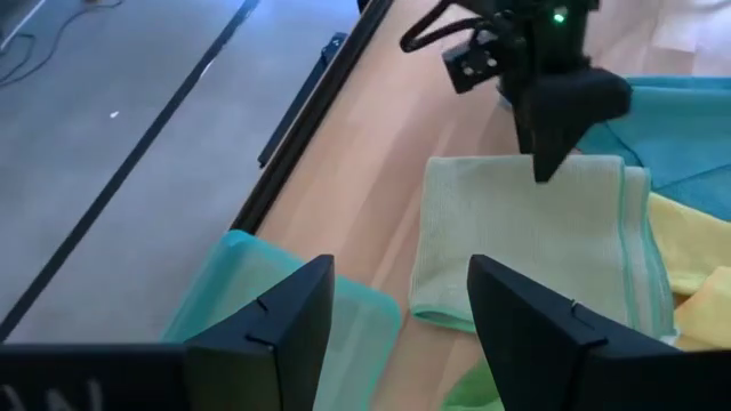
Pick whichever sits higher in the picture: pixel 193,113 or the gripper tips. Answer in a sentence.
In the picture, pixel 193,113 appears higher than the gripper tips.
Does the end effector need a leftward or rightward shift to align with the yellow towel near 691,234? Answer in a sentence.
The yellow towel near 691,234 is positioned to the gripper's right.
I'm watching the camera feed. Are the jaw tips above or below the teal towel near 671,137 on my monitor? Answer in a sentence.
The jaw tips appear below the teal towel near 671,137 in the photo.
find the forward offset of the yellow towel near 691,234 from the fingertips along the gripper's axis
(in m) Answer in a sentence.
Along the gripper's pointing direction, the yellow towel near 691,234 lies ahead of the fingertips by 0.211 m.
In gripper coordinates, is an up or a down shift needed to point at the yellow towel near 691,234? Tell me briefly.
Shift down.
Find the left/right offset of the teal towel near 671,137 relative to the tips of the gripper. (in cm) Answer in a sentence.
Centering the tool tip on the teal towel near 671,137 calls for a sideways translation of 30.0 cm to the right.
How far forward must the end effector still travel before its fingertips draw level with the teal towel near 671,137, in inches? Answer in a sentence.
The remaining forward travel before the fingers are even with the teal towel near 671,137 is 11.2 in.
